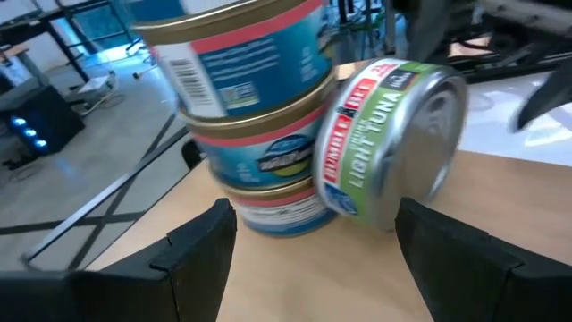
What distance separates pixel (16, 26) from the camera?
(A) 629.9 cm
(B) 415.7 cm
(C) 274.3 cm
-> C
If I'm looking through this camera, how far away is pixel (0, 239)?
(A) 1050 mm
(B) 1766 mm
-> B
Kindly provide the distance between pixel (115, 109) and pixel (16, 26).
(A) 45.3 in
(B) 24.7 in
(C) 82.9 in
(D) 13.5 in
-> A
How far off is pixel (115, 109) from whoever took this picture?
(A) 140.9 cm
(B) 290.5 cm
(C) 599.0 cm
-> B
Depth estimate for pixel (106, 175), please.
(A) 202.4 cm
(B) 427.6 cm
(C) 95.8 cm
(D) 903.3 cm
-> A
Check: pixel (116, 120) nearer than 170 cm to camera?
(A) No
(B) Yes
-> A
